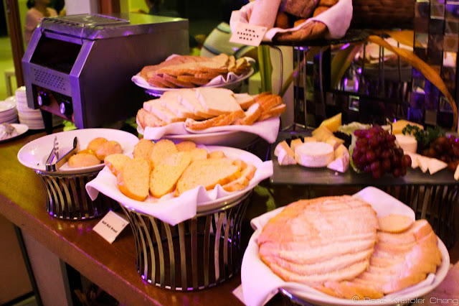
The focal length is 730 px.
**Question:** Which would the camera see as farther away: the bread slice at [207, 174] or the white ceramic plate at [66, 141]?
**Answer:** white ceramic plate

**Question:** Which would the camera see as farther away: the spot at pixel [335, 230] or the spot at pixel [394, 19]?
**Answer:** spot at pixel [394, 19]

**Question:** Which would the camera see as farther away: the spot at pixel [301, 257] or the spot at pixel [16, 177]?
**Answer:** spot at pixel [16, 177]

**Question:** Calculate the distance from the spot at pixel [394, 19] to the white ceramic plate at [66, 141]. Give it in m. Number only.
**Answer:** 0.98

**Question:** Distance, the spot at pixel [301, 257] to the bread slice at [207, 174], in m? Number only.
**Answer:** 0.36

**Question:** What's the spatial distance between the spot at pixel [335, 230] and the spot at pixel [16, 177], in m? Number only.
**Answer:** 1.15

